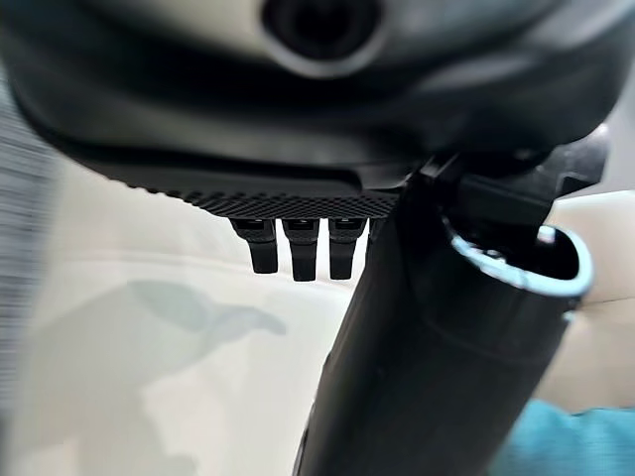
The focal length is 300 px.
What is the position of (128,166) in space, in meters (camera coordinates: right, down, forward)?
(-0.041, -0.017, 0.061)

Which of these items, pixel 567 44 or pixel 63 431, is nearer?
pixel 567 44

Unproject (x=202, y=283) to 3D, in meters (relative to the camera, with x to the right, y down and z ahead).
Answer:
(-0.098, 0.026, 0.230)

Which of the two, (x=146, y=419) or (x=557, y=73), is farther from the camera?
(x=146, y=419)

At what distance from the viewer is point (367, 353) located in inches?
2.89

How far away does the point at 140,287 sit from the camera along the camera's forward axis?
0.209 metres

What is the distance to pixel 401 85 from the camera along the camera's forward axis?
0.048 metres

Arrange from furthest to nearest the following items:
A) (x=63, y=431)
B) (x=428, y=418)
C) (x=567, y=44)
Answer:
(x=63, y=431) > (x=428, y=418) > (x=567, y=44)

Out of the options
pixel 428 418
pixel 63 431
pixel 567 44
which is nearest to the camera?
pixel 567 44

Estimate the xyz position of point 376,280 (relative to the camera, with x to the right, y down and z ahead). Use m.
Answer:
(0.011, 0.007, 0.073)

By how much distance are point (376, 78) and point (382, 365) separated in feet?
0.193

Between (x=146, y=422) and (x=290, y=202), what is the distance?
195 mm

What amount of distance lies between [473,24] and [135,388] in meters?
0.243

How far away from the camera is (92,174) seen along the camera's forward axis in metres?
0.218

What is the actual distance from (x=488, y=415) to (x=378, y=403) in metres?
0.024

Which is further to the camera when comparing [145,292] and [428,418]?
[145,292]

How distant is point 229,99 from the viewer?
0.051m

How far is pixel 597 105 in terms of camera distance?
53 mm

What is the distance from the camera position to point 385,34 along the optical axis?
1.70 inches

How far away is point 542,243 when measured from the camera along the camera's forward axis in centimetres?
6.2

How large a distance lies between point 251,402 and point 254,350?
0.037m

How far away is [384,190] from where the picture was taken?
0.247ft

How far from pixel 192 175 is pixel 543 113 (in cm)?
6.7
